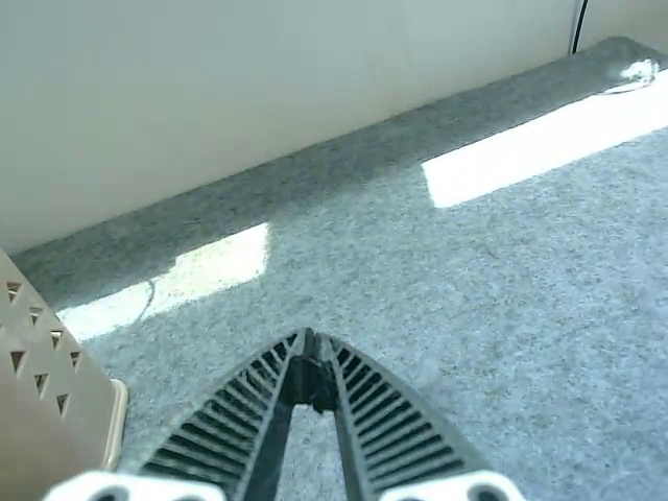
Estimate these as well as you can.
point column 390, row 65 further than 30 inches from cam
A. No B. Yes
A
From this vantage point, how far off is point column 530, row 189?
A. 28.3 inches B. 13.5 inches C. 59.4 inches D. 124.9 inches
B
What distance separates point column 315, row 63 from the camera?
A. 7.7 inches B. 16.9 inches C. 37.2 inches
B
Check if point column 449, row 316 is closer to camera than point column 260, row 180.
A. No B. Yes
B
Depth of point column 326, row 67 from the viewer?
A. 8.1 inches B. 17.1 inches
B
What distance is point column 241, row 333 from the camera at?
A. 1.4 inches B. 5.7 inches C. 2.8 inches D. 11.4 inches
D
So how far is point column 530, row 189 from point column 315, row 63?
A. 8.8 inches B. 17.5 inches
A
